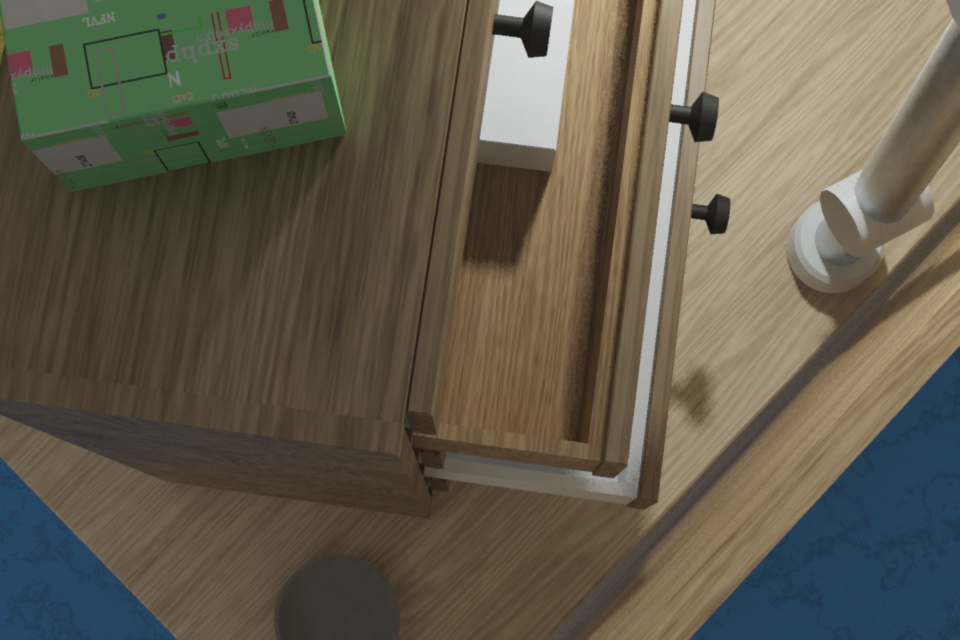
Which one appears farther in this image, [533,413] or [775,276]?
[775,276]

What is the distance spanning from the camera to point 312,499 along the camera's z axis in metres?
1.06

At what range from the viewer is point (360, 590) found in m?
1.08

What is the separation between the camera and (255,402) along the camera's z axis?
2.064ft

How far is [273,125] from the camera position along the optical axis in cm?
61.9

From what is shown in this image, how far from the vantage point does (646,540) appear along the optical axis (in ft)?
4.14

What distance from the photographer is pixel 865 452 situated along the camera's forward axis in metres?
1.92

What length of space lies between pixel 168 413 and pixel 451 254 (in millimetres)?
142

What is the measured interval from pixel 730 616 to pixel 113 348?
4.530ft

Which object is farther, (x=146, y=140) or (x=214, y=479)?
(x=214, y=479)

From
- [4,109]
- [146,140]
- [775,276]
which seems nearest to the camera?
[146,140]

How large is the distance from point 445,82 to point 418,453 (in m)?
0.24

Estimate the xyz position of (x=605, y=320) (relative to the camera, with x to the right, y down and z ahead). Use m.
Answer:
(0.065, 0.000, 0.760)

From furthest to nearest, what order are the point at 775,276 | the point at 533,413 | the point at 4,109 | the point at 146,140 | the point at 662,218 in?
the point at 775,276 → the point at 662,218 → the point at 533,413 → the point at 4,109 → the point at 146,140

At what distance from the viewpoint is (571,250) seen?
0.83m

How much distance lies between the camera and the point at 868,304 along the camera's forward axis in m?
1.29

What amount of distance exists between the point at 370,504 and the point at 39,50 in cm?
50.4

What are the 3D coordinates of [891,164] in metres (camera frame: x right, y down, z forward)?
(0.250, -0.094, 0.895)

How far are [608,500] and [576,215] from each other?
0.23 meters

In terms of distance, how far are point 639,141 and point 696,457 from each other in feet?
1.26

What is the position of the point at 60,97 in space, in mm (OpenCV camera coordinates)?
(-164, -87, 576)

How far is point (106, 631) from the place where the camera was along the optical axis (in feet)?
6.13
